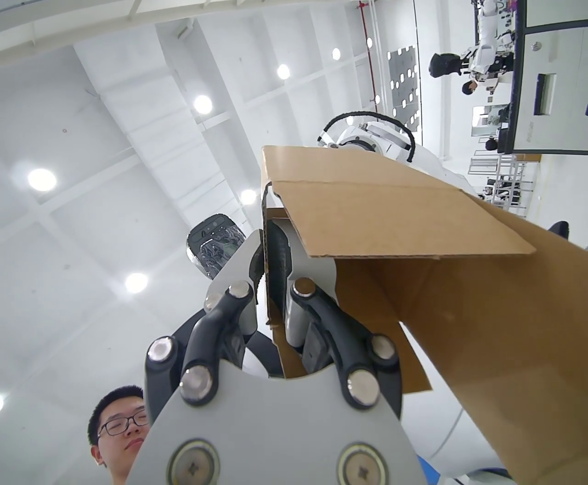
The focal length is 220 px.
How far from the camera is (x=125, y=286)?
3414 mm

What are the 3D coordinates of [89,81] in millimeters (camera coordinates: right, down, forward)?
(-2656, -2128, 2773)

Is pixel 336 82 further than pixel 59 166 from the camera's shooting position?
Yes

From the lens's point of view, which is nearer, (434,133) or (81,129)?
(81,129)

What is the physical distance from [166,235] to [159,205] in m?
0.489

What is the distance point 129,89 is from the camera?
2.766 m

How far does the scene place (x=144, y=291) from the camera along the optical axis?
141.91 inches

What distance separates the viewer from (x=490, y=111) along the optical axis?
15.654 ft

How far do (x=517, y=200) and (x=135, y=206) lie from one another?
798.9 centimetres

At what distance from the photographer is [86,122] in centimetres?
284.6

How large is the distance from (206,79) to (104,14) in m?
1.469

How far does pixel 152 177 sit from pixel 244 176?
145.0cm

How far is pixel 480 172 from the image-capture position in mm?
5260

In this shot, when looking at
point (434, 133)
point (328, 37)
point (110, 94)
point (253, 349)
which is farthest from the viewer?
point (434, 133)

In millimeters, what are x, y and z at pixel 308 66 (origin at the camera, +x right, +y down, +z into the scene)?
(506, -3674, 4547)

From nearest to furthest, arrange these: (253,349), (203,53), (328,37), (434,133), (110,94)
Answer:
1. (253,349)
2. (110,94)
3. (203,53)
4. (328,37)
5. (434,133)

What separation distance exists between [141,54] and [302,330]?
4166 millimetres

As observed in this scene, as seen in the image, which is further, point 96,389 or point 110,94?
point 96,389

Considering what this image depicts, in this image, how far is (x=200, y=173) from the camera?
11.000 ft

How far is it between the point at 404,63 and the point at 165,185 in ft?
21.472

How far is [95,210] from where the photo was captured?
3.031 m

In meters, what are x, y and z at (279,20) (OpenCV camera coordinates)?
(-0.112, -4.155, 3.955)

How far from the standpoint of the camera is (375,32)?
5366 millimetres
